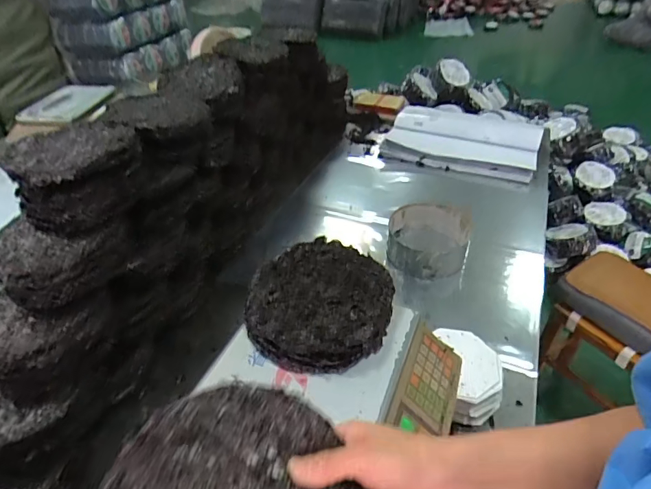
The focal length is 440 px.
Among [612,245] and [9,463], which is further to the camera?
[612,245]

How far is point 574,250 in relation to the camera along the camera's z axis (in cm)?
181.9

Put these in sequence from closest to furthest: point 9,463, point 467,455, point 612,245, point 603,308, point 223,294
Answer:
1. point 467,455
2. point 9,463
3. point 223,294
4. point 603,308
5. point 612,245

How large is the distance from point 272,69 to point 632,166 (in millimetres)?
2025

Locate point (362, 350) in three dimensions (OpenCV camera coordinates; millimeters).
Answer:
(46, 133, 548)

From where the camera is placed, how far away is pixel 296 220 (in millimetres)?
1434

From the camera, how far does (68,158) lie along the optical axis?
26.87 inches

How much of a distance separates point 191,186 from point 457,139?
39.56 inches

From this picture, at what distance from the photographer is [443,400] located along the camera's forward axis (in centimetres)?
60.6

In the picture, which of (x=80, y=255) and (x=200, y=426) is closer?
(x=200, y=426)

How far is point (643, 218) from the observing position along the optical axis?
1.985 m

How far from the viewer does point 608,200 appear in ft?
6.599

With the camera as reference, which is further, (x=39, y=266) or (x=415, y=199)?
(x=415, y=199)

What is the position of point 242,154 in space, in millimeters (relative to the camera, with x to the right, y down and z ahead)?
(-215, -231, 1123)

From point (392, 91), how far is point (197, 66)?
5.445 ft

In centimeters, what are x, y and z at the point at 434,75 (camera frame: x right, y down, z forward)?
(53.3, -82.8, 213.5)

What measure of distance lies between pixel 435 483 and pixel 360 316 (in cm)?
27.4

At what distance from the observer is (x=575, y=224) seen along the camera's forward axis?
73.94 inches

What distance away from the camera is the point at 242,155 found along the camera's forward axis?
1.125 metres

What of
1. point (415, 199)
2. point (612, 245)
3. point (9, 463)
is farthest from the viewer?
point (612, 245)

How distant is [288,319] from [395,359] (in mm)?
151

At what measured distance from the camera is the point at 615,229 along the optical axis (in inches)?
74.72

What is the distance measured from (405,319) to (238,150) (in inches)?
26.62
